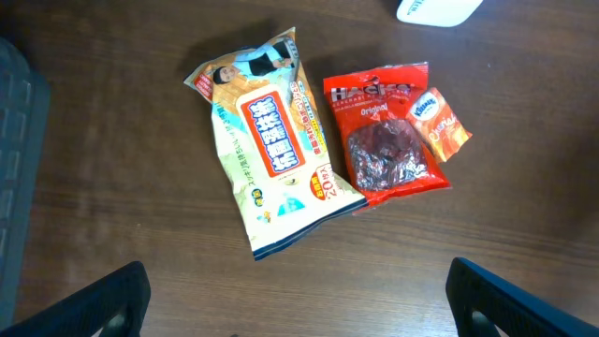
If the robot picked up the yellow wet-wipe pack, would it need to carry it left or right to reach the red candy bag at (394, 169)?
right
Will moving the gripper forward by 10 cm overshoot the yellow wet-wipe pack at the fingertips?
nope
